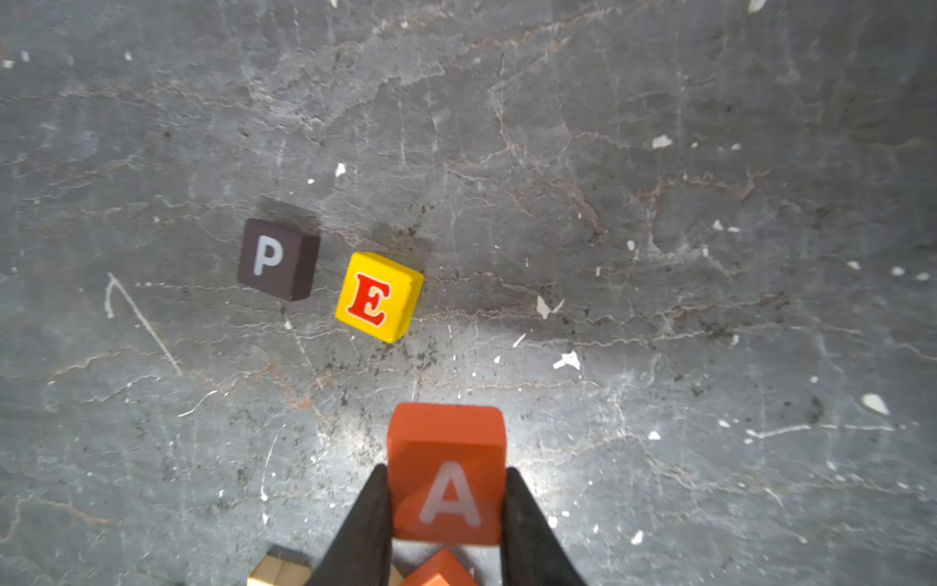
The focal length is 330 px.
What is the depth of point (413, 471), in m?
0.080
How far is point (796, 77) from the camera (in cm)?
11.8
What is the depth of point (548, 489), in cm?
15.1
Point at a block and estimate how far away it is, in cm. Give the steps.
Position in the image: (447, 442)
Opposite edges: (388, 471), (505, 476)
Span in pixels = √((505 - 388)² + (476 - 471)²) = 117 px
Physical span ≈ 2.9 cm
Depth = focal length × physical span / span in pixels = 330 × 2.9 / 117 = 8.2 cm
